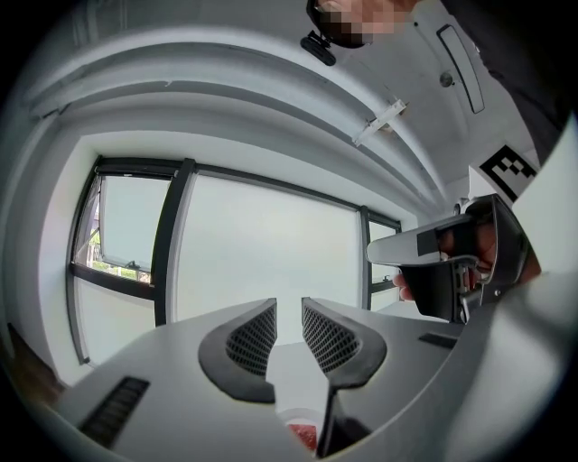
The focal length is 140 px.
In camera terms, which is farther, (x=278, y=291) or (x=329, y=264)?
(x=329, y=264)

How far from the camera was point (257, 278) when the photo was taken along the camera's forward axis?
35.31 inches

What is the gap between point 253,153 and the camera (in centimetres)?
74.9

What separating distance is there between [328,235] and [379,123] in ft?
3.08

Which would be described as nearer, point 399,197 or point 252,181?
point 252,181

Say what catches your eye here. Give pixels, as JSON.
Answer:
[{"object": "plate", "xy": [288, 421]}, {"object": "meat", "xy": [305, 438]}]

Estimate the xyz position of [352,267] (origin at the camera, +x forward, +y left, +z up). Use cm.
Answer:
(126.4, -62.8, -34.9)

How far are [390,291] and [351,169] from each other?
155.6cm

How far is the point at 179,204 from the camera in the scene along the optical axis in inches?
27.52

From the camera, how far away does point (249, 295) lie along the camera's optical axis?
2.796ft

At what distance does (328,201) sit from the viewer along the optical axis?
1.23 meters

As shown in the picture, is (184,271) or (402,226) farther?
(402,226)

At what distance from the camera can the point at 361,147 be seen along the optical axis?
88.9cm

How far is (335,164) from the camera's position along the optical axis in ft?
3.02

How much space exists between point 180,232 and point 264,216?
581mm

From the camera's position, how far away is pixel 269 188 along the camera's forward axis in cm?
104.7

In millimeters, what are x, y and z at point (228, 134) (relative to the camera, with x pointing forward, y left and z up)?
(632, 338, 548)

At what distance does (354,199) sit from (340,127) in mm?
712
